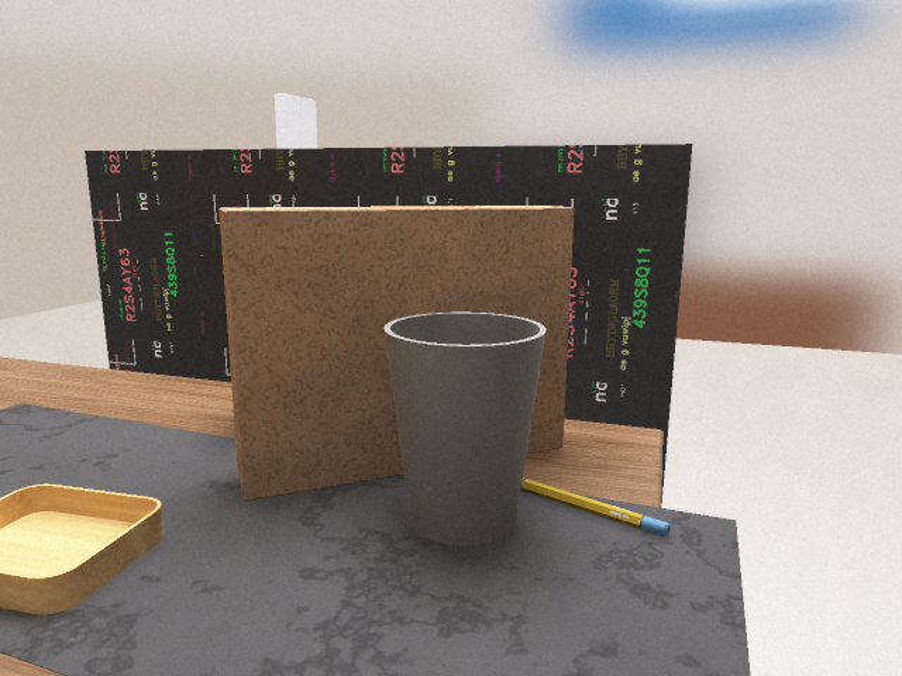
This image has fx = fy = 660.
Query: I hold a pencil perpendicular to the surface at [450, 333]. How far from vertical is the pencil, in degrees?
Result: 83
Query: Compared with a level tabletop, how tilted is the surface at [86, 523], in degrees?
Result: 2
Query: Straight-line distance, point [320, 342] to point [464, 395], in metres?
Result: 0.108
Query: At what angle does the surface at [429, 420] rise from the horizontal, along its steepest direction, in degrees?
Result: 83
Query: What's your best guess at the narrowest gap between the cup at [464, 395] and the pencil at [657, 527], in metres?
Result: 0.016
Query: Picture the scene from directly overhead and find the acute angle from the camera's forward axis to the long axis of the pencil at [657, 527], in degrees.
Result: 53
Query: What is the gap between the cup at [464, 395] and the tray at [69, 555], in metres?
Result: 0.123
